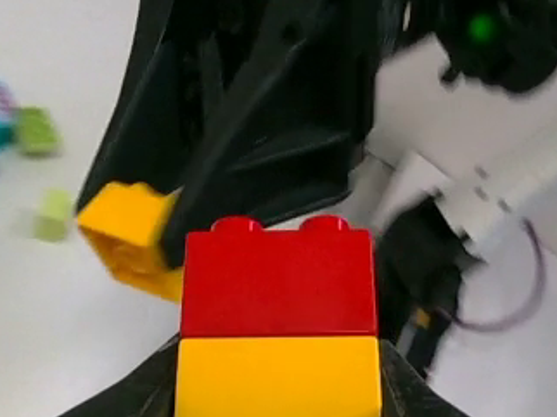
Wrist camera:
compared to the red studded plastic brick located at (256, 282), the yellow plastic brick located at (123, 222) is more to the left in this shot.
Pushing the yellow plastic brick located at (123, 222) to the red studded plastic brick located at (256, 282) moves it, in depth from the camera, closer
